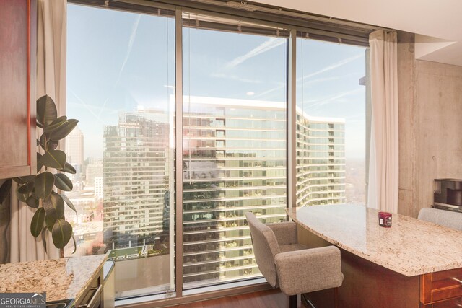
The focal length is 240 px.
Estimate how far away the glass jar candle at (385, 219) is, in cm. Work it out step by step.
Endpoints: (385, 211), (385, 227)
True size ≈ 11.6 cm
Apparent size = 227 - 211 = 16 px
Depth = focal length * true size / apparent size = 240 * 11.6 / 16 = 174.0 cm
